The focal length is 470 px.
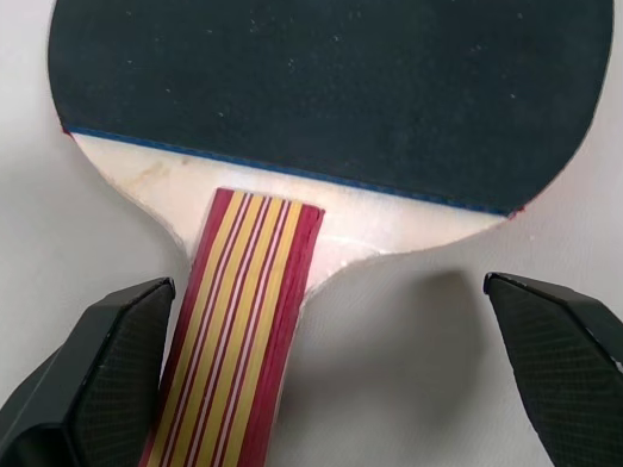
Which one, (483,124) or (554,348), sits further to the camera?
(483,124)

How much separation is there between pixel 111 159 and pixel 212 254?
36 mm

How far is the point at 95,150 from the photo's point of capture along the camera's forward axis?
0.109m

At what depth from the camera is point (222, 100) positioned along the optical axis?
0.112 meters

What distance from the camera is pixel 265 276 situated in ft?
0.305

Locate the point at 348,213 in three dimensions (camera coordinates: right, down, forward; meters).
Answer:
(0.008, -0.004, 0.103)

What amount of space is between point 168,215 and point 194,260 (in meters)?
0.013

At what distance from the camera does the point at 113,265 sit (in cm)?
12.0

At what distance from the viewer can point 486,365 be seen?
10.9 centimetres

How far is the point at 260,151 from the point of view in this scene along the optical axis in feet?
0.350

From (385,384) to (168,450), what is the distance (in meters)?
0.050

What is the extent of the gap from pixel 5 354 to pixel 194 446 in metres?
0.063

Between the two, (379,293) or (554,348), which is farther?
(379,293)

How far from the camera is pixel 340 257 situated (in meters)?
0.100

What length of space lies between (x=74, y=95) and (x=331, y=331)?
90 mm

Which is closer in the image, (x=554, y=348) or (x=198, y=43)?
(x=554, y=348)

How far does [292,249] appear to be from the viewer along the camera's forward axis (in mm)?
96

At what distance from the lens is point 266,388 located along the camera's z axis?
8.6cm

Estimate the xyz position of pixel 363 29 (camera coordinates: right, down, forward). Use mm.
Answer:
(13, -52, 122)

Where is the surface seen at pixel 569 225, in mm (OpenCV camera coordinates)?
(65, -2, 122)

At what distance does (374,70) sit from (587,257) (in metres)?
0.070
